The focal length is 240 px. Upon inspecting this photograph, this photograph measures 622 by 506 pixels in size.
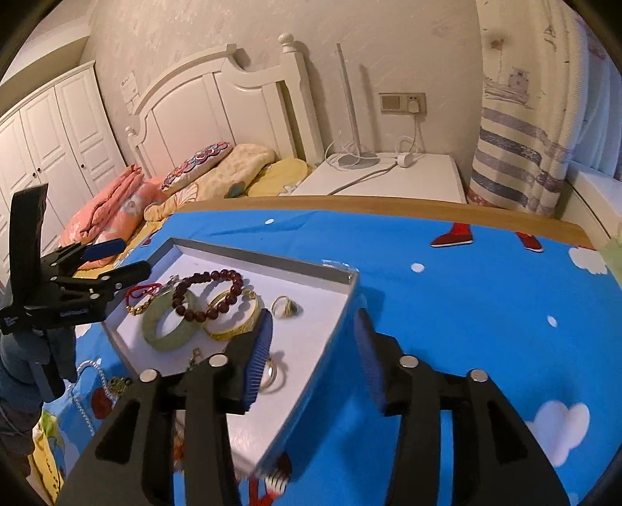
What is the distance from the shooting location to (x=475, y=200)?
535mm

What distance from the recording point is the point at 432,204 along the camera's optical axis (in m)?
0.285

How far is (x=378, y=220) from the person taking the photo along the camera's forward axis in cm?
27.7

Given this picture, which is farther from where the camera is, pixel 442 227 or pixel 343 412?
pixel 442 227

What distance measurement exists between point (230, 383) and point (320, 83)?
1.008m

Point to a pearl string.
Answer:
(83,412)

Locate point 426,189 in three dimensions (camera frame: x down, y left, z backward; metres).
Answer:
(-0.189, -0.316, -0.593)

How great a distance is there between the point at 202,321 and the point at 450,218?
0.294m

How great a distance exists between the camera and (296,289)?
0.743 feet

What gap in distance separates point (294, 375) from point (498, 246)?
0.239m

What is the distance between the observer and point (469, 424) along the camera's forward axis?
4.8cm

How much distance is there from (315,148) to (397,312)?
0.889 meters

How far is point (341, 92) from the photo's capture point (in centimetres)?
76.3

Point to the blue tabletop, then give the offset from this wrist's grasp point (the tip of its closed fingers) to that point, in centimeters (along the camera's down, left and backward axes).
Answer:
(467, 311), offset (0.8, -12.7, -3.6)

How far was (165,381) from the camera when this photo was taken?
0.067m

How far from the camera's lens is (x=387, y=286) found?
20.7 centimetres

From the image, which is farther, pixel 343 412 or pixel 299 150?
pixel 299 150

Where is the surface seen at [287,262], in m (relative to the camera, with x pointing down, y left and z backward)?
(0.004, 0.023, -0.223)

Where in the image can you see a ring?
(274, 374)

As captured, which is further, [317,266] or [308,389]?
[317,266]
